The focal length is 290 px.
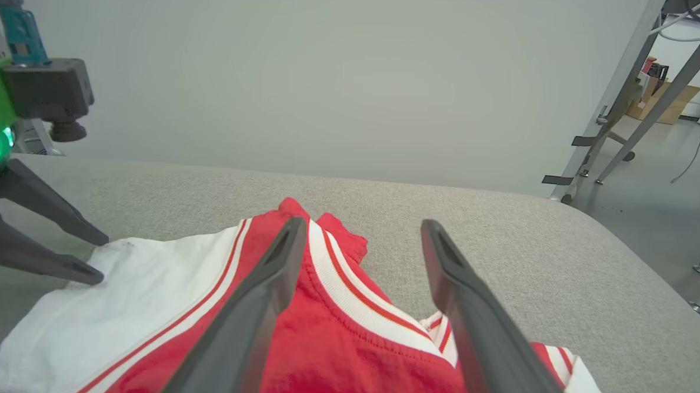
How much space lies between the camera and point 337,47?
505 millimetres

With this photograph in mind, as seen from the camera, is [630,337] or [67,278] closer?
[67,278]

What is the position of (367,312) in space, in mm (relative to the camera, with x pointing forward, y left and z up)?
(157, -10, -64)

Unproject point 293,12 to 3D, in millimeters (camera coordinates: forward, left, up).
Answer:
(479, 93, 307)

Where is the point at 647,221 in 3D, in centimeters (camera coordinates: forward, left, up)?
(107.0, -116.2, -9.8)

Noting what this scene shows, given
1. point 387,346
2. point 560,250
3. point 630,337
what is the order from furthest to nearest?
point 560,250 → point 630,337 → point 387,346

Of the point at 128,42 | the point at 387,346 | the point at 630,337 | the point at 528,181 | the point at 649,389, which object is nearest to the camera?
the point at 387,346

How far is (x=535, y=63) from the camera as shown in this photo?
497mm

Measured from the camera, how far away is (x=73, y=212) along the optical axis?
0.696 ft

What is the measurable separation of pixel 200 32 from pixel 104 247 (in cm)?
43.1

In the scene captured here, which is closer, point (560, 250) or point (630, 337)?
point (630, 337)

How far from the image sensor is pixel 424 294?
0.226 metres

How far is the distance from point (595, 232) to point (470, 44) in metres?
0.349

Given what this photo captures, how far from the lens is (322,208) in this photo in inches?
12.54

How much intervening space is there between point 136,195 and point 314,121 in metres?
0.350

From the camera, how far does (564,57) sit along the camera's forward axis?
1.600ft

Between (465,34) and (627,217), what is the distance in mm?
1143

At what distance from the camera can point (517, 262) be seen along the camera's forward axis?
27.0 centimetres

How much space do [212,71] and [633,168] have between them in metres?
2.045

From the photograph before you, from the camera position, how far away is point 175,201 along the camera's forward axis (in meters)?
0.303

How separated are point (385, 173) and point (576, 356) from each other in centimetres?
48.6

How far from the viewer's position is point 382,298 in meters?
0.169

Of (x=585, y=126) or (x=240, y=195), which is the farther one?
(x=585, y=126)
